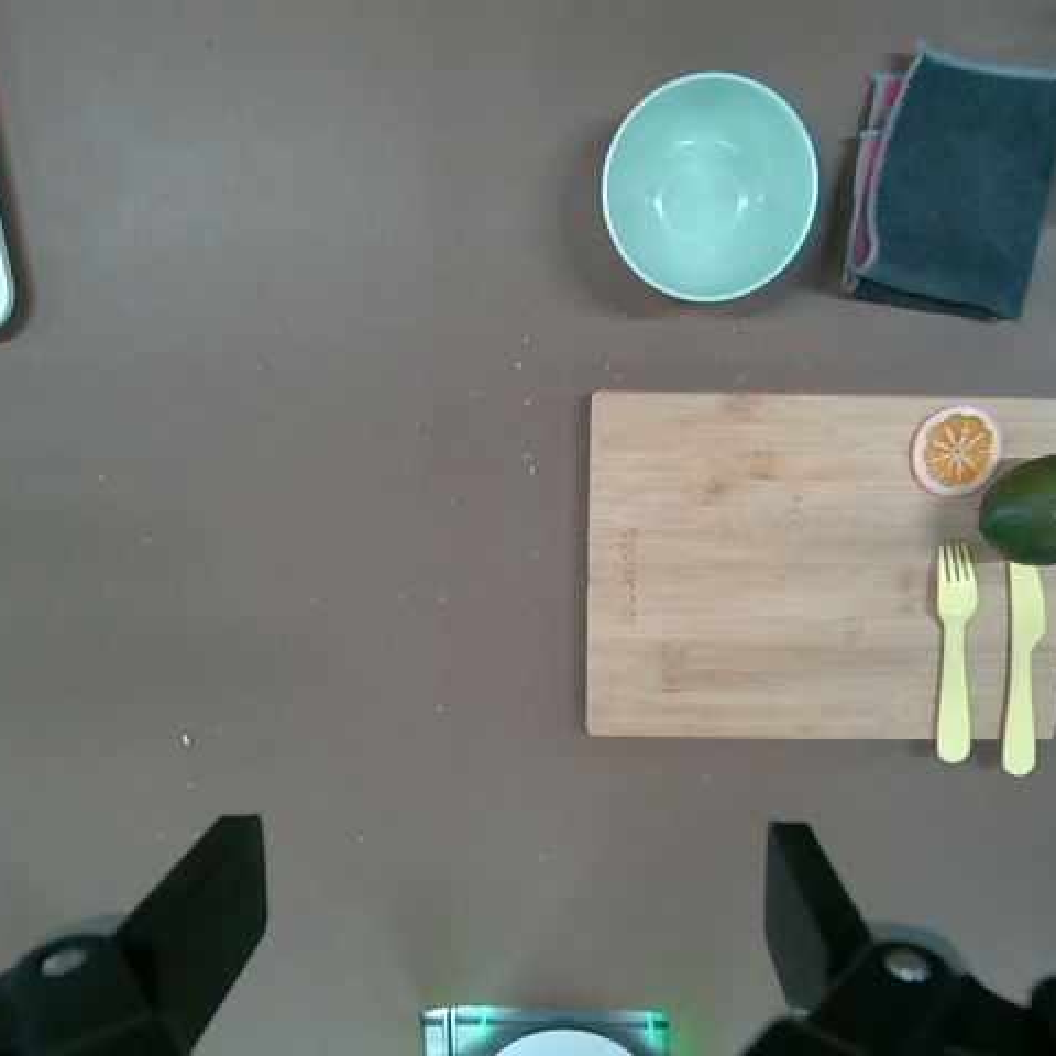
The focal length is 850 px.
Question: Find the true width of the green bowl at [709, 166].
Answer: 4.7in.

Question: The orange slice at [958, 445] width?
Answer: 2.3in.

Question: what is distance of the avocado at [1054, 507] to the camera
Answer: 19.4in.

